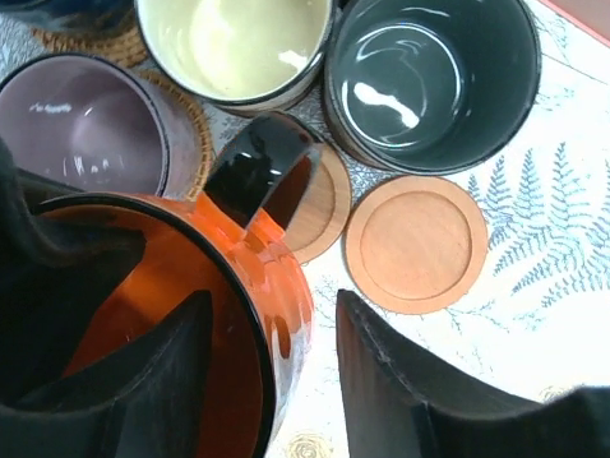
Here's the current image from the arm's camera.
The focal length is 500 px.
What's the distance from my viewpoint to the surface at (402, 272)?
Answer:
322 mm
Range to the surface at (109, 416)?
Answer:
61 mm
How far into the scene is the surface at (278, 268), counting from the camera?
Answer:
153 mm
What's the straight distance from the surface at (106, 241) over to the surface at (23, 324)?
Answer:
28 mm
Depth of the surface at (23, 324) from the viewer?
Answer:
116 mm
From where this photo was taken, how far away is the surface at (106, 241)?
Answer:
129 mm
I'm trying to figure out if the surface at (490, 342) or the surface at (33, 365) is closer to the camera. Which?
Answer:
The surface at (33, 365)
